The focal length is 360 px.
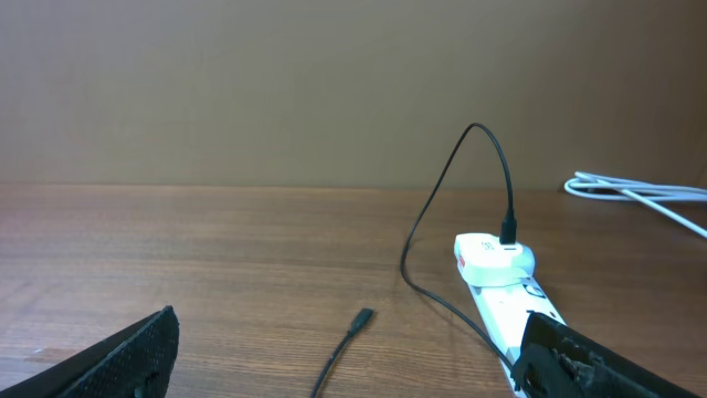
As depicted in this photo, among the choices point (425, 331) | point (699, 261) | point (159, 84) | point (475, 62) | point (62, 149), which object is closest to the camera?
point (425, 331)

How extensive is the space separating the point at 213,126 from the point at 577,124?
1.957ft

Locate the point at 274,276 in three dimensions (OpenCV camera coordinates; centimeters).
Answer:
(-8.7, 9.0, 41.3)

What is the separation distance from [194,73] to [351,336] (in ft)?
1.585

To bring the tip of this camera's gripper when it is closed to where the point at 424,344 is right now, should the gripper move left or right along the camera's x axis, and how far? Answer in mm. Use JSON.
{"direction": "right", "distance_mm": 67}

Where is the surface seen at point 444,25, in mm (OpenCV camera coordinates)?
(138, -250, 517)

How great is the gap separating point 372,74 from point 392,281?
324mm

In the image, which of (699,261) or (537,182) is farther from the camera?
(537,182)

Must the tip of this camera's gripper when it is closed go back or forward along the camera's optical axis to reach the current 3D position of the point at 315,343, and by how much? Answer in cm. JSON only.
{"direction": "forward", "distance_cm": 22.9}

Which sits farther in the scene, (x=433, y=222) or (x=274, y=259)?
(x=433, y=222)

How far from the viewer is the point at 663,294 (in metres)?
0.372

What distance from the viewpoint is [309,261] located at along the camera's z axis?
439 mm

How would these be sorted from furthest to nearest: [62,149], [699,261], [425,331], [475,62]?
[62,149], [475,62], [699,261], [425,331]

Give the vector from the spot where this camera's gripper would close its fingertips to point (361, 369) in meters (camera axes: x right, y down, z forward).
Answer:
(0.010, 0.108, 0.203)

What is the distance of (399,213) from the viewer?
1.784 ft

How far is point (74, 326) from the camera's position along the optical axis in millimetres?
348

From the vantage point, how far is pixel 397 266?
42.6cm

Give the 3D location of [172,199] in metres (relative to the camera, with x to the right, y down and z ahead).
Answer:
(-0.303, 0.002, 0.612)

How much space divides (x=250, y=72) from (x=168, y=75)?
13.9cm

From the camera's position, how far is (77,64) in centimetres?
58.7

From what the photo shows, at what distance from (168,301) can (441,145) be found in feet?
1.487

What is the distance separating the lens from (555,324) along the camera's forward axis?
0.082 m

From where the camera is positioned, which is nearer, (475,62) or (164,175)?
(475,62)

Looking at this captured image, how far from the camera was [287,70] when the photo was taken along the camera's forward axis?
56.3cm

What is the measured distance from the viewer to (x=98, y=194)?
63.8 cm

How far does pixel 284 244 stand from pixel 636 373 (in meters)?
0.435

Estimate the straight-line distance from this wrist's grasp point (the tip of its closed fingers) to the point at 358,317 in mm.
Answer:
266
